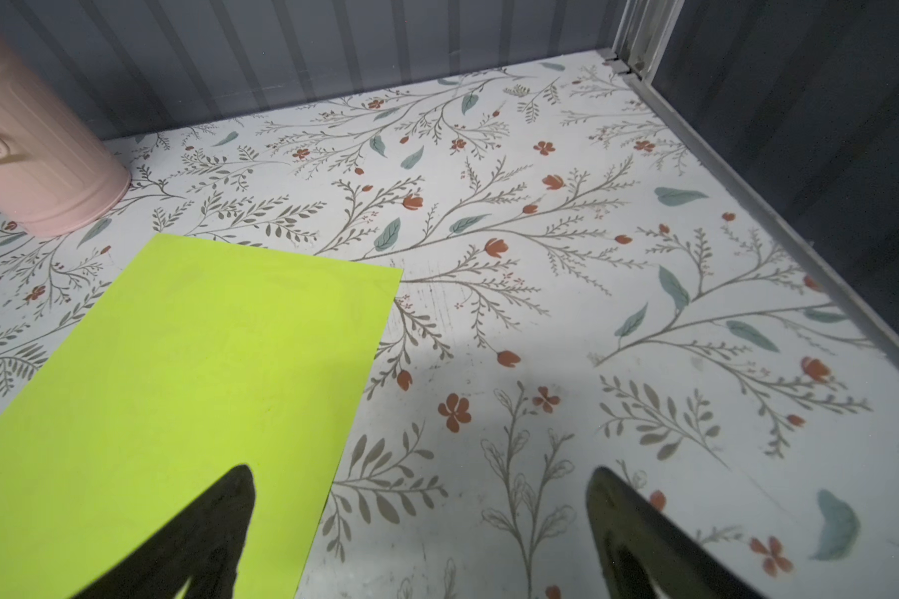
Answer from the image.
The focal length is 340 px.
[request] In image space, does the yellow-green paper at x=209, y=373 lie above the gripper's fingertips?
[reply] Yes.
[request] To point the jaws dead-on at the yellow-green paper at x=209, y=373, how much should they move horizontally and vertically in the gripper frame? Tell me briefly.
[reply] Move the gripper 12.6 cm left and 3.9 cm down.
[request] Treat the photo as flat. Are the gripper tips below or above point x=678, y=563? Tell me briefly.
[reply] In the photo, the gripper tips are above point x=678, y=563.
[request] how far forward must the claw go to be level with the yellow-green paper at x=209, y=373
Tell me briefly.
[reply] Something like 9.3 cm.
